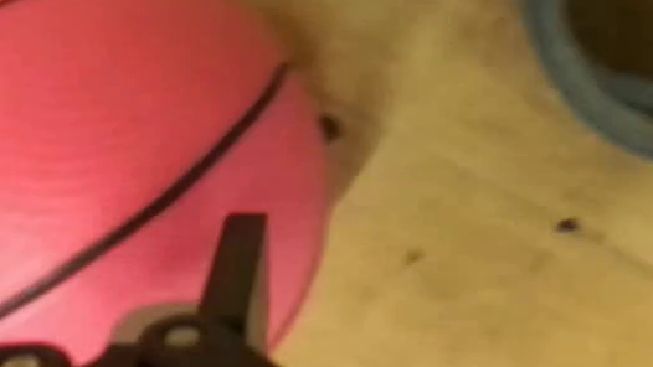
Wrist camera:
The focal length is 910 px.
In this image, the depth of pixel [63, 130] is roughly 6.8 in.
Pixel [248, 146] is at a depth of 7.5 in.
The camera sees pixel [618, 327] at a depth of 11.2 in.
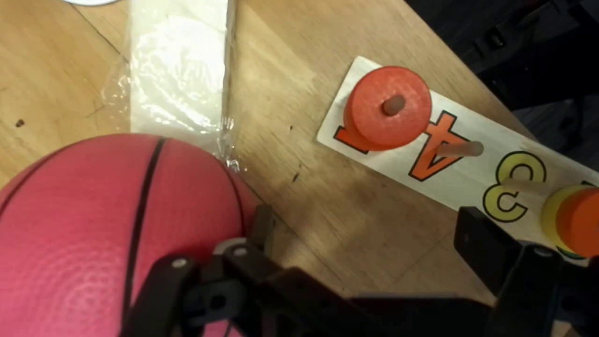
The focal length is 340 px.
In this image, the depth of pixel [385, 111] is roughly 5.9 in.
Pixel [439, 59] is at a depth of 7.9 in.
The camera sees pixel [374, 319] at a depth of 3.0 in.
